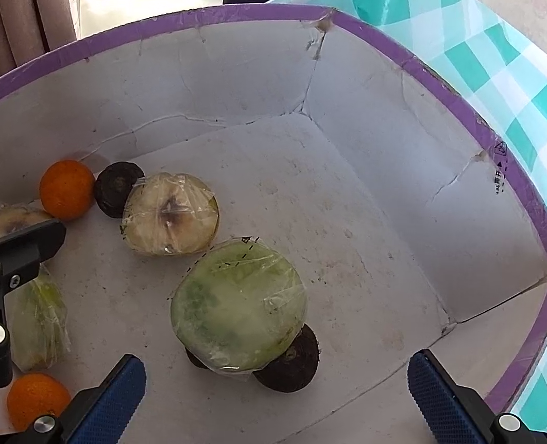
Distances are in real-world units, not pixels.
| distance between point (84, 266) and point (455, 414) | 22.7 centimeters |
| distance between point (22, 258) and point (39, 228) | 1.6 centimeters |
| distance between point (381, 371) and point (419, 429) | 9.5 centimeters |
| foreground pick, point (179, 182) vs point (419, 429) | Point (419, 429) |
